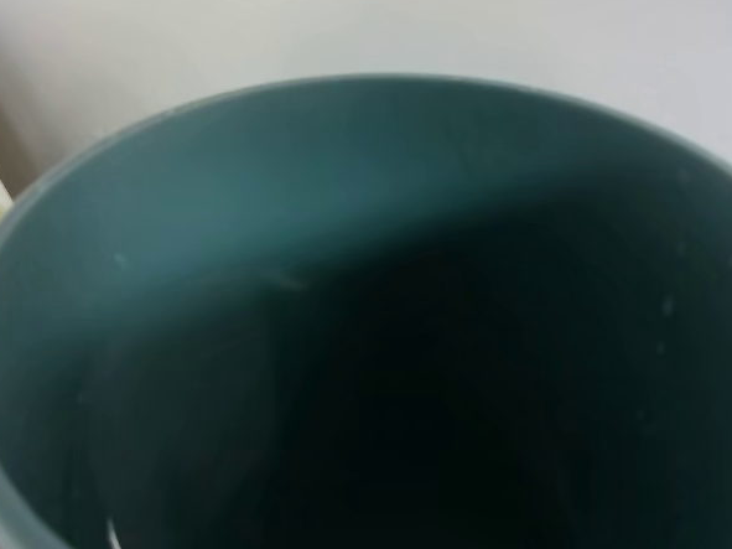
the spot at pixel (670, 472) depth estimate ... 11.4 cm
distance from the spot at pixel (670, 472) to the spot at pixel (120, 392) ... 8.6 cm
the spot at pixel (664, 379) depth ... 12.7 cm
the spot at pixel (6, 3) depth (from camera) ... 30.2 cm
